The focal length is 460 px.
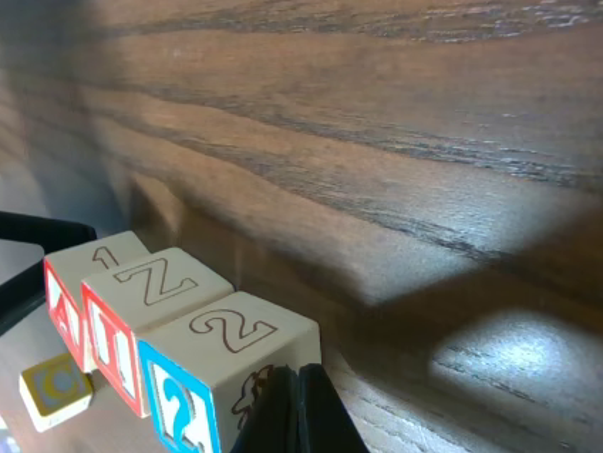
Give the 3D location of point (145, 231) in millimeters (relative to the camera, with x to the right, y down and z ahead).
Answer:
(-53, 2, 154)

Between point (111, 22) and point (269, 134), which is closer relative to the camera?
point (269, 134)

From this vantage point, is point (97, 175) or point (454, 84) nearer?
point (454, 84)

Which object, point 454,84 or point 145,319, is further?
point 145,319

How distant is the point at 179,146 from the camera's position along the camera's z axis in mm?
124

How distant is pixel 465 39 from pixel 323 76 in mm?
27

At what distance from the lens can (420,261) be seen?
3.15 inches

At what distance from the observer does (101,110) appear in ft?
0.50

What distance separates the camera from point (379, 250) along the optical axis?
3.37 inches

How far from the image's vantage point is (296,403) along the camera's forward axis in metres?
0.08

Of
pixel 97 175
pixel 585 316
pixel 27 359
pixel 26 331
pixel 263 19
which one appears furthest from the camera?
pixel 27 359

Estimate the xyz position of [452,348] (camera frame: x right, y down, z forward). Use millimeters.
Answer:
(26, 21, 80)

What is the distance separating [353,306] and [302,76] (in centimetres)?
4.6

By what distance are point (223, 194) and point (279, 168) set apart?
0.89 inches

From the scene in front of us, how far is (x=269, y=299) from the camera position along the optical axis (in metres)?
0.11

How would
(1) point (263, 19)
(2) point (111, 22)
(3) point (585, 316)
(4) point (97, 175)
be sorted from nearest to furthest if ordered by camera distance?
(3) point (585, 316) < (1) point (263, 19) < (2) point (111, 22) < (4) point (97, 175)

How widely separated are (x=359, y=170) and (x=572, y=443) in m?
0.06

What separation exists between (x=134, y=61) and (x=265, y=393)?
10.0 cm

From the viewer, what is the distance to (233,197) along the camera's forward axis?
0.11 m

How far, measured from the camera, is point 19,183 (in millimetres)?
256

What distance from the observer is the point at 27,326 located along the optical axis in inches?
13.94

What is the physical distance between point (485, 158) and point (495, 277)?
18mm

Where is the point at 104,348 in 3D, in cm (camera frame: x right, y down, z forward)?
(-5.3, 3.3, 12.2)
